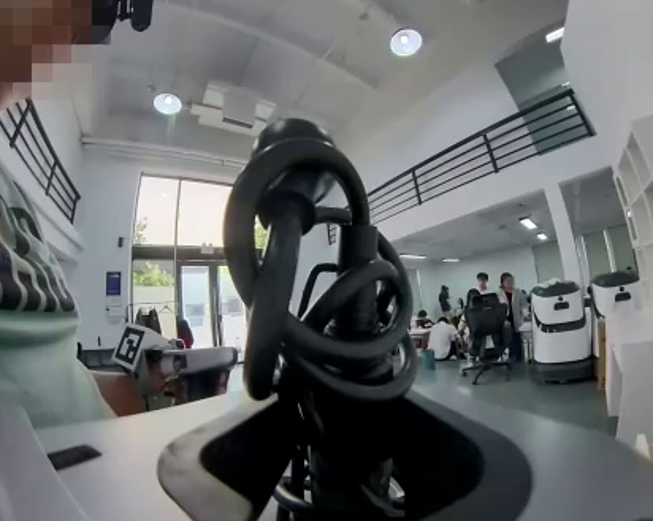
Query: What's the z-distance of the spot at 409,246 from the camera?
A: 616 cm
B: 315 cm
Result: A
Query: How far does the camera sit from the spot at 416,59?
A: 194 cm
B: 426 cm
Result: B
Query: Please determine how far apart the spot at 409,246 and the spot at 541,371 are.
A: 452 cm
B: 219 cm
Result: A
Query: Of the spot at 541,371 and the spot at 384,68, which lies nearer to the camera?
A: the spot at 541,371
B: the spot at 384,68
Result: A
Query: Say whether the spot at 213,322 is located less than 980 cm from the camera that shot this.
A: No
B: Yes
Result: B
Query: How far is the spot at 159,238 from where the picture was taken?
A: 274 cm
B: 494 cm
C: 152 cm
D: 891 cm
Result: B
